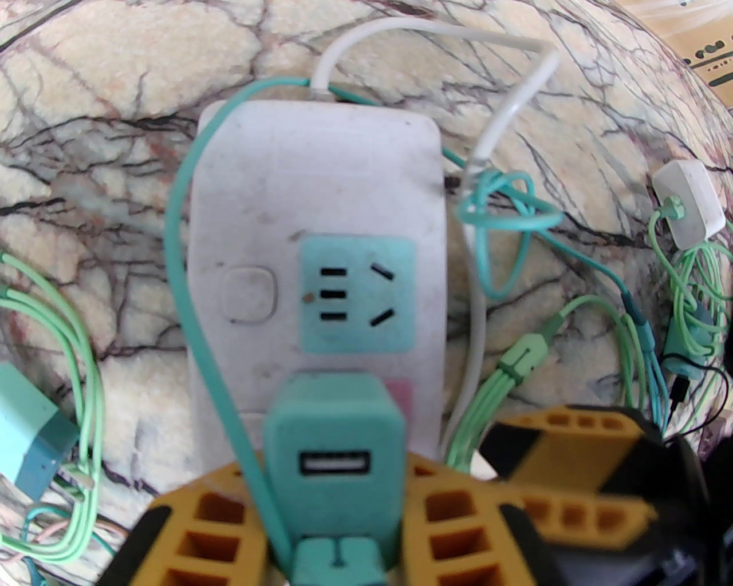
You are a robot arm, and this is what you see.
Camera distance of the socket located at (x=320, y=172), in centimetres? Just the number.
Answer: 10.8
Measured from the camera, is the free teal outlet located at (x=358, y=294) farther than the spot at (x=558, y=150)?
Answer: No
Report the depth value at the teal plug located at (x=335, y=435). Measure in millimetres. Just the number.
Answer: 62
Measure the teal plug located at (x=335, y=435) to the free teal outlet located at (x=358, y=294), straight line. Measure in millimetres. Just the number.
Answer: 53
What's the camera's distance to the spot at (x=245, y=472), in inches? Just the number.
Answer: 2.4
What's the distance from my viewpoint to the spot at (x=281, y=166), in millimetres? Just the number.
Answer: 106
